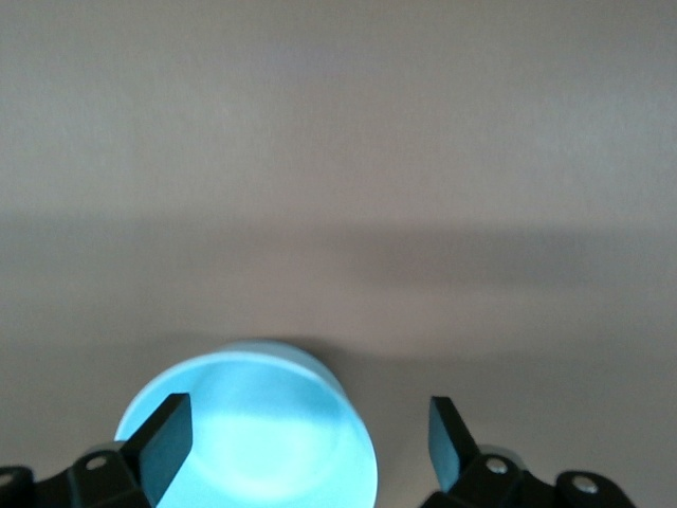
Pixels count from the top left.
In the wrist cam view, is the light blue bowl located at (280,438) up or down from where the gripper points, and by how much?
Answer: 4.8 cm down
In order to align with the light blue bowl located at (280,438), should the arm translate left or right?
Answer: left
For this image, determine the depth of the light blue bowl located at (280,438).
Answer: about 22.6 cm
